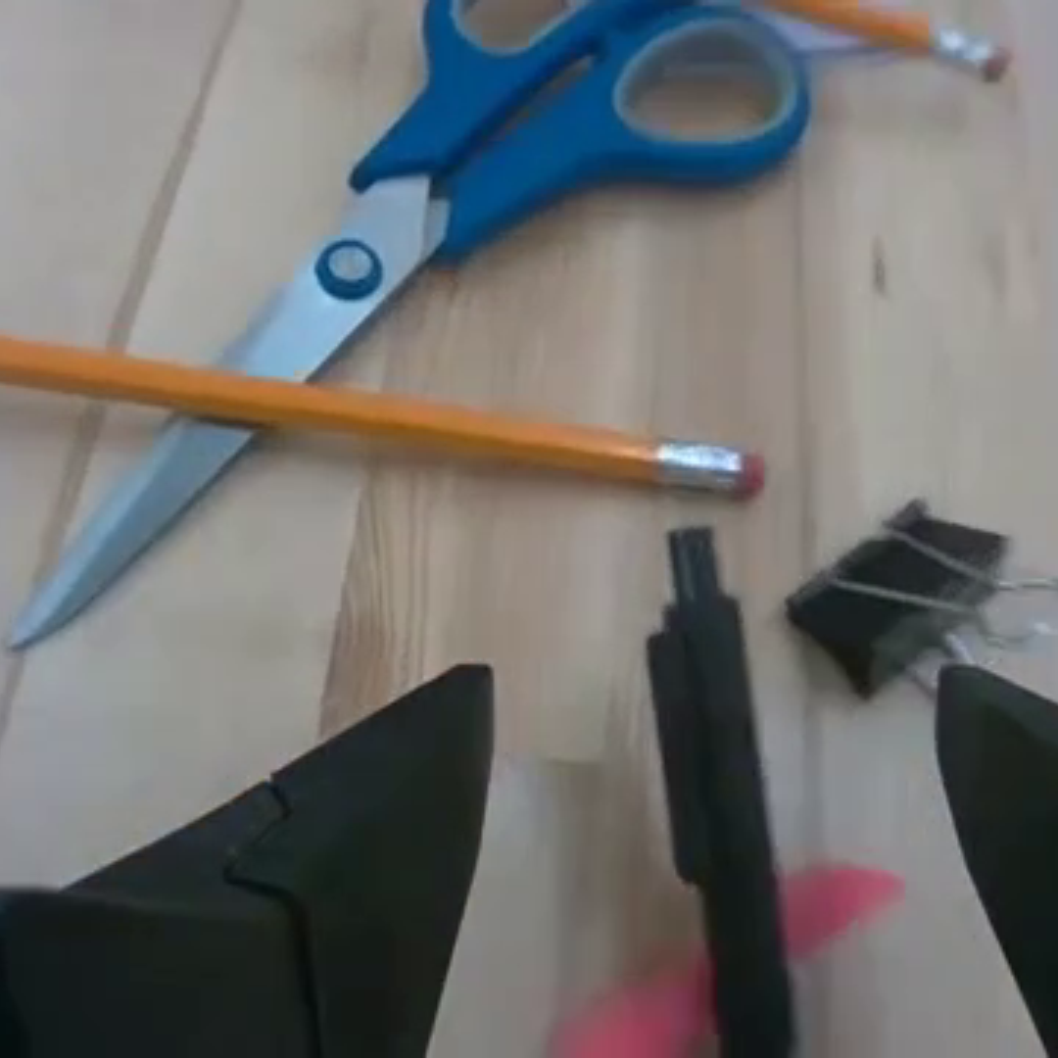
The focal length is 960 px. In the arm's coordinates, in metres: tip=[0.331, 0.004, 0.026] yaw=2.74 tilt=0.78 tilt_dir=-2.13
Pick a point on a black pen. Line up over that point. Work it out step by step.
Black pen: at (709, 771)
Going straight down, the gripper lands at: (705, 707)
Gap right in the picture ~ 0.001 m
Gap up in the picture ~ -0.007 m
Picture right, in the arm's axes = (cos(yaw), sin(yaw)) = (cos(2.74), sin(2.74)) = (-0.920, 0.391)
Picture up, in the arm's axes = (-sin(yaw), cos(yaw)) = (-0.391, -0.920)
Move = gap right * picture right + gap up * picture up = 0.001 * (-0.920, 0.391) + (-0.007) * (-0.391, -0.920) = (0.002, 0.007) m
Target = tip + move = (0.331, 0.004) + (0.002, 0.007) = (0.333, 0.011) m
Length of the move = sqrt(0.002**2 + 0.007**2) = 0.007 m
Lined up to begin with (within 0.02 m)? 0.007 < 0.02, so yes
